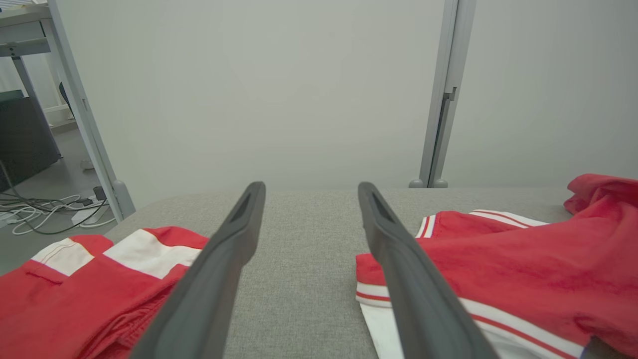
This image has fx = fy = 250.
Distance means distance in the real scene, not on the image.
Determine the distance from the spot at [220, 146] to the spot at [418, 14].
~616 millimeters.
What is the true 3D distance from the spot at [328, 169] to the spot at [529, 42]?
~587 millimeters.
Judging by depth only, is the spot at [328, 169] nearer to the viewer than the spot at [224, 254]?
No.
